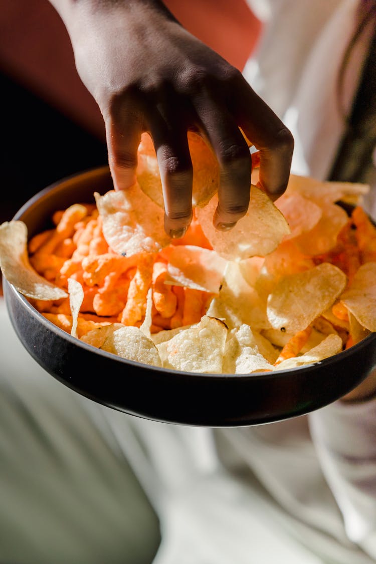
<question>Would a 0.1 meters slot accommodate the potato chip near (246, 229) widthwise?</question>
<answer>yes</answer>
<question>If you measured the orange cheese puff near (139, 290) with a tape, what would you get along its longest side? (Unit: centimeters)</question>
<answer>about 4.3 centimeters</answer>
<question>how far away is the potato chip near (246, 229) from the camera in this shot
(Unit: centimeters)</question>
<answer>about 44.7 centimeters</answer>
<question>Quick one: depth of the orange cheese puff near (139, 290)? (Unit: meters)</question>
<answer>about 0.443 meters</answer>
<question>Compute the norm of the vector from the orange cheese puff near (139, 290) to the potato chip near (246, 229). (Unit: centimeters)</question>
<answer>about 7.2 centimeters</answer>
